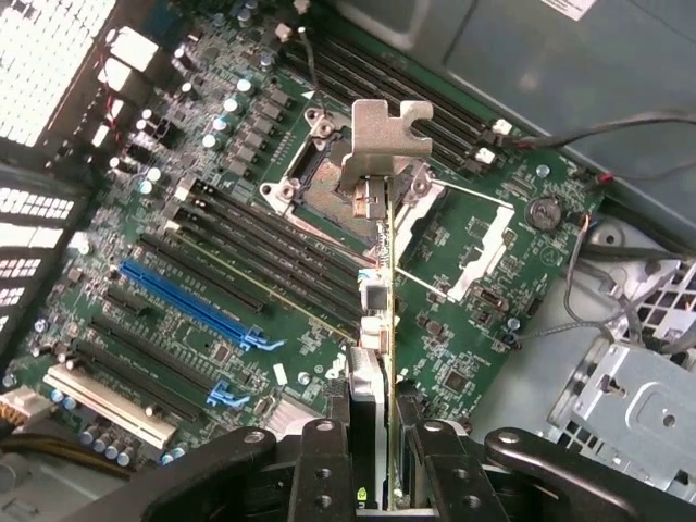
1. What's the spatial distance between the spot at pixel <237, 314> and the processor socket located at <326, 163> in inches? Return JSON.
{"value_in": 4.4}
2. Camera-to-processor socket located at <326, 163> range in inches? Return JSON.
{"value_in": 10.8}
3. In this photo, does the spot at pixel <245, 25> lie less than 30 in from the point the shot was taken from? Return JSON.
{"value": true}
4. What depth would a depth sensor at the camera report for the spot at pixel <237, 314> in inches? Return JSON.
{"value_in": 10.9}
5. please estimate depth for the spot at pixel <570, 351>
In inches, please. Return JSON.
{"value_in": 11.5}
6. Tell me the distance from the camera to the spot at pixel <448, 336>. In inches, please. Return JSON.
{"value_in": 11.0}
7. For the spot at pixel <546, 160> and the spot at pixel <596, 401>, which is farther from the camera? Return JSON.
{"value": "spot at pixel <546, 160>"}
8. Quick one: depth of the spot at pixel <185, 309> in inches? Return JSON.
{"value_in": 10.6}
